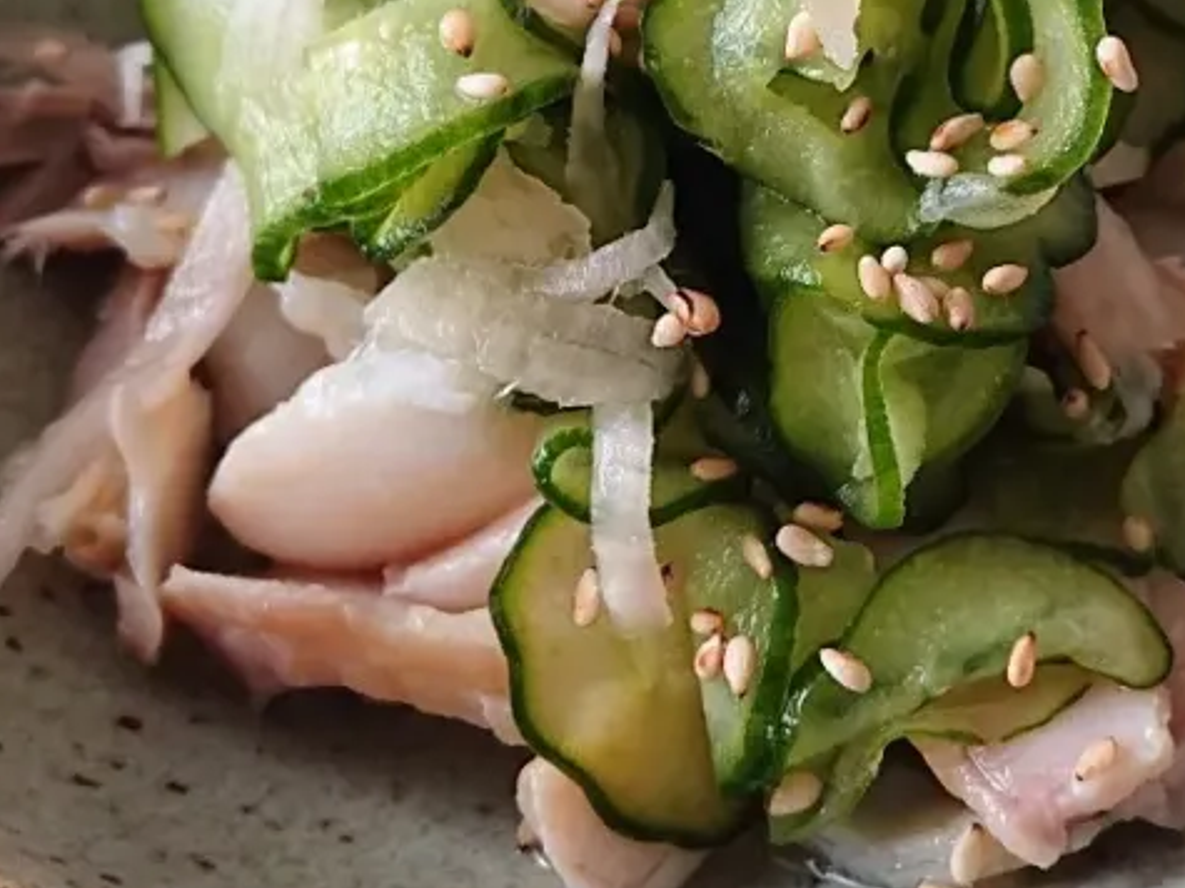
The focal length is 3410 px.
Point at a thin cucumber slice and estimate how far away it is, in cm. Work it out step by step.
Position in the image: (969, 637)
Edge pixels: (794, 697), (1128, 592)
Size in pixels = √((1128 − 794)² + (697 − 592)²) = 350 px
True size ≈ 2.6 cm
Depth = focal length × true size ÷ size in pixels = 3410 × 2.6 ÷ 350 = 25.3 cm
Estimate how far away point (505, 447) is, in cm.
26.5
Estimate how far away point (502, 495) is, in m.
0.269
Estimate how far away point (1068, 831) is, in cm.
25.4
